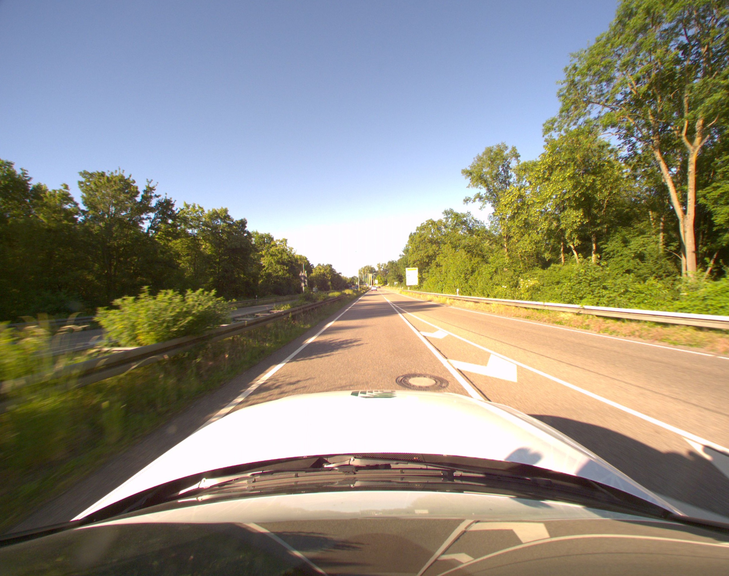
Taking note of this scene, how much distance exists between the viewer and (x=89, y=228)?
78.7ft

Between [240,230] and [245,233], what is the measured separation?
0.81 m

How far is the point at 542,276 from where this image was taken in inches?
688

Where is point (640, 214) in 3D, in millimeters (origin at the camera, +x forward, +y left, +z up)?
(38206, -37917, 9925)

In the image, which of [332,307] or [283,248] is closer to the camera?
[332,307]

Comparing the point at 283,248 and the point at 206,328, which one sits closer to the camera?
the point at 206,328

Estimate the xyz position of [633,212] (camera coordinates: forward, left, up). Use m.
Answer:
(39.79, -38.50, 10.68)

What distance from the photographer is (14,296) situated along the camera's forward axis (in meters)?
19.7

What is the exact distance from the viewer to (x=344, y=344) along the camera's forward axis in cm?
750

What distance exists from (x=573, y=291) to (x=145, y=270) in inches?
1432

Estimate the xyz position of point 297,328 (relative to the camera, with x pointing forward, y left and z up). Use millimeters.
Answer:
(10007, 2629, -1526)

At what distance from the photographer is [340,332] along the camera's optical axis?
9.49 m

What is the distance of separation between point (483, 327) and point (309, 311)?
348 inches

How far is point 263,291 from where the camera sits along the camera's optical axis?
46.2 m

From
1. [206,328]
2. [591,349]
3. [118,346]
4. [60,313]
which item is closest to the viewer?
[118,346]

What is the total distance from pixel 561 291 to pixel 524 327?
21.6 ft

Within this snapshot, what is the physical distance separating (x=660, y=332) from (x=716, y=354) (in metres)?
1.43

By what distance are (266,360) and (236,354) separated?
0.62 m

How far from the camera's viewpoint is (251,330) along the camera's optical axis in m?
7.86

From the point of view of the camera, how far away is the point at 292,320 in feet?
36.0

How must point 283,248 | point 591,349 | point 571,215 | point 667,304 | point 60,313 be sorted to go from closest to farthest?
point 591,349 → point 667,304 → point 60,313 → point 571,215 → point 283,248

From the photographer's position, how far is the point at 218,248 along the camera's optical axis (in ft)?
117

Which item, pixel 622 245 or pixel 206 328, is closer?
pixel 206 328
